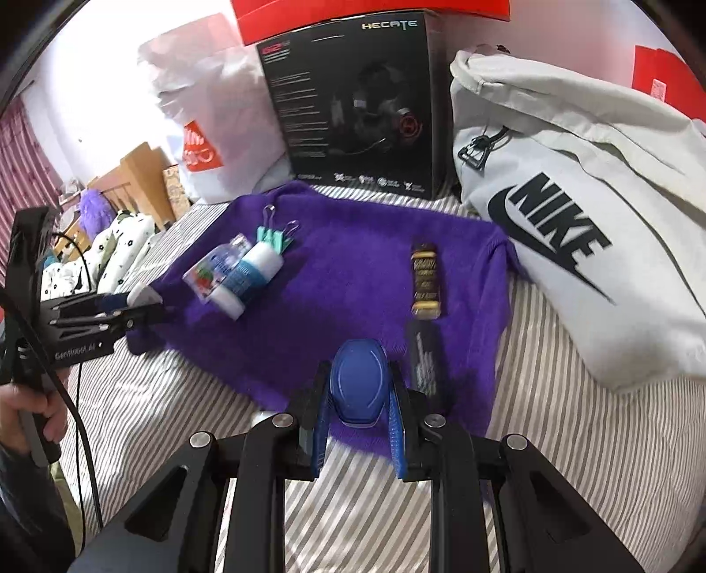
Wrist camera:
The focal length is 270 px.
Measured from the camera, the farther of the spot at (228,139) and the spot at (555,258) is the spot at (228,139).
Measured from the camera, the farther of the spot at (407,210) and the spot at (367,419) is the spot at (407,210).
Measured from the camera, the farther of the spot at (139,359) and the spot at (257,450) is the spot at (139,359).
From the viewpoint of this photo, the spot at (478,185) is 23.9 cm away.
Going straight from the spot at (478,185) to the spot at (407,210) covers 8.1 cm.
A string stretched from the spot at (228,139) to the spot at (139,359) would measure 30.3 cm.
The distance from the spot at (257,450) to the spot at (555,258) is 21.9 cm.
